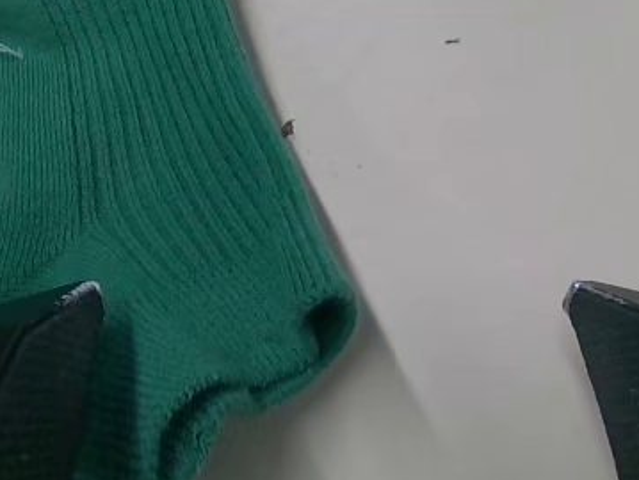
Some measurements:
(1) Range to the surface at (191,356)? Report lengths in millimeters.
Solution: Depth: 99 millimeters.
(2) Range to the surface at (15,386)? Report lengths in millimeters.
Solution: Depth: 68 millimeters.
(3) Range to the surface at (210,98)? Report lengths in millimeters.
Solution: Depth: 121 millimeters.
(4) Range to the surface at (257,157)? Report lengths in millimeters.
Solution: Depth: 116 millimeters.
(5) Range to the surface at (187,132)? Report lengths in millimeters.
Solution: Depth: 119 millimeters.
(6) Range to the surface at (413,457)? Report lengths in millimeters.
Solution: Depth: 120 millimeters.
